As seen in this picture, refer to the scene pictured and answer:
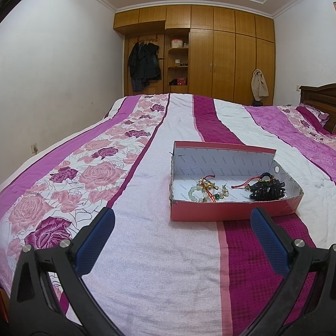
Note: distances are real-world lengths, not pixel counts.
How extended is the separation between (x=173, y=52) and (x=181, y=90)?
0.882 metres

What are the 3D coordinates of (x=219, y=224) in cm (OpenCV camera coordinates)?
(8.7, 9.8, 24.9)

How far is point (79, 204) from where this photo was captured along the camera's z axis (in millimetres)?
286

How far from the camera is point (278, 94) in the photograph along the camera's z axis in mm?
2037

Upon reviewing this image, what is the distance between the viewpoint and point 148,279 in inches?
6.60

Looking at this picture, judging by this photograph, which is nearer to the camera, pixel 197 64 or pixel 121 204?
pixel 121 204

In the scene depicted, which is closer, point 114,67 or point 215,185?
point 215,185

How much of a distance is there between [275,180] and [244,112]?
1.024m

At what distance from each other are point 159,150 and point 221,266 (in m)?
0.401

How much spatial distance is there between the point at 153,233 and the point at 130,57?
3473mm

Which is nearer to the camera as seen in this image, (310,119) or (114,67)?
(310,119)

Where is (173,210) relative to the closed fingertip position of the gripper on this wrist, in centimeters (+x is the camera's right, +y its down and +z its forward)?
(-0.2, 3.5, 11.6)

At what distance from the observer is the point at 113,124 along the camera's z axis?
857mm

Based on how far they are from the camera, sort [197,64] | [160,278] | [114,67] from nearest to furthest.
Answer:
[160,278], [197,64], [114,67]

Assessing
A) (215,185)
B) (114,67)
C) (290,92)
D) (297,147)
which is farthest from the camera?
(114,67)

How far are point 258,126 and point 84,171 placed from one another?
1013 millimetres

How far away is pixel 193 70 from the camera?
2.265 metres

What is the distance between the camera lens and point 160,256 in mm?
200

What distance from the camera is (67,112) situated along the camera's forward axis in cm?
160.1

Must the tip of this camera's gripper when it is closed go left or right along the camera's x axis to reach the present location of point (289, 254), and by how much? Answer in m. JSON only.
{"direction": "right", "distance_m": 0.044}

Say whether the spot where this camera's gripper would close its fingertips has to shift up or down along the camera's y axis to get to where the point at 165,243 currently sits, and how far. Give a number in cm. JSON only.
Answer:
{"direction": "down", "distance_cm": 8.1}

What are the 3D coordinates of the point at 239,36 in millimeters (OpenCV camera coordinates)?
(1165, -2264, 1809)

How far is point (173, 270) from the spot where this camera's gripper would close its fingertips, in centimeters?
11.6

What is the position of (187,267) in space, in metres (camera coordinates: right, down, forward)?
(0.024, 0.135, 0.183)

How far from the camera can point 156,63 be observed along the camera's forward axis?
2.647 metres

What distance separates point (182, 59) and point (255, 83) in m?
1.467

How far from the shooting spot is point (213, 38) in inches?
75.46
